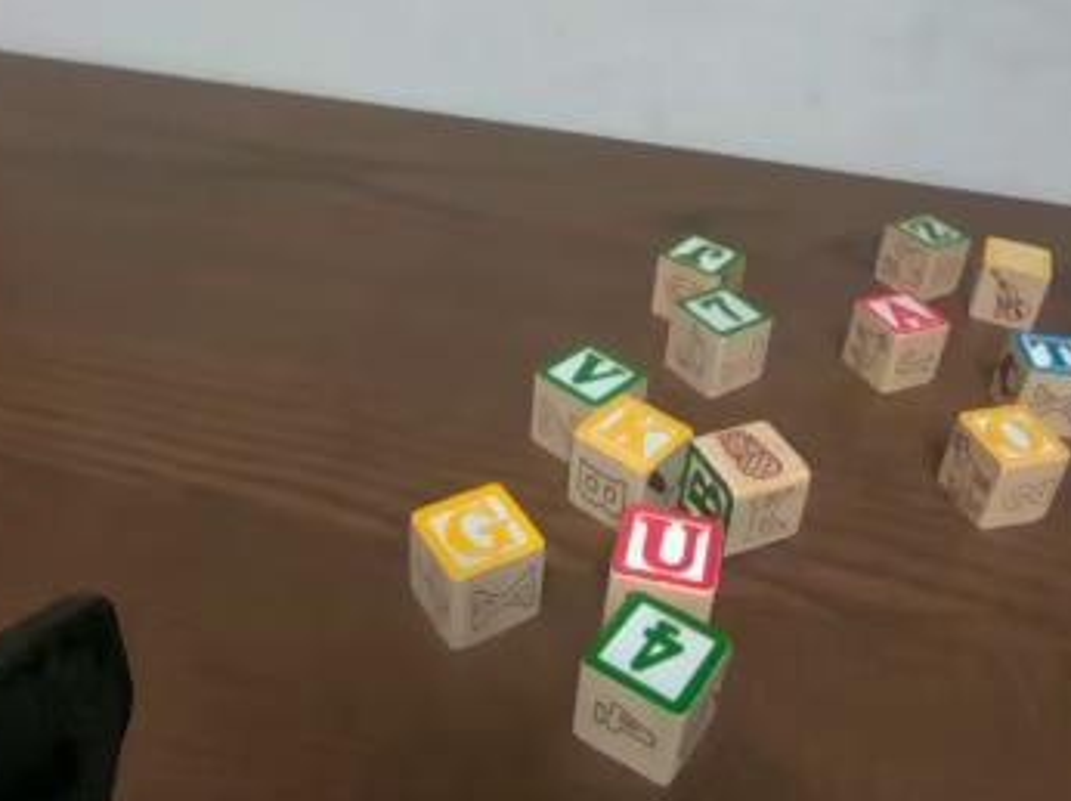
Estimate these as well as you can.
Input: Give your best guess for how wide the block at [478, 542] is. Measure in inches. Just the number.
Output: 1.6
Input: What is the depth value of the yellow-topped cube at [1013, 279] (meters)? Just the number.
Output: 0.463
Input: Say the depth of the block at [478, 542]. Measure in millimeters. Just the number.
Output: 288
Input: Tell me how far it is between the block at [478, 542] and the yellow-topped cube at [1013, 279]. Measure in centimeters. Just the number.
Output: 29.6
